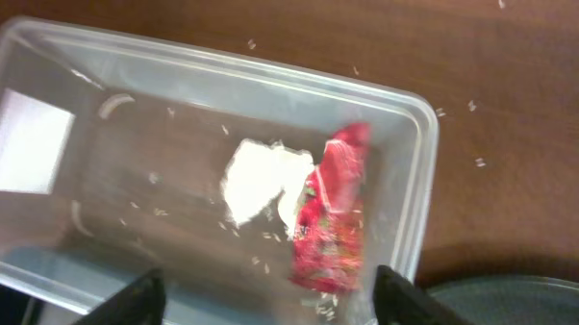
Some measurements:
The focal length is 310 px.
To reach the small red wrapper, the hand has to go right.
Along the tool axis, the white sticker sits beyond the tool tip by 0.175 metres.
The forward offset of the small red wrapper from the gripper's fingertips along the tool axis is 0.164 metres.
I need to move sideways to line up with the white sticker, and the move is 0.210 metres left.
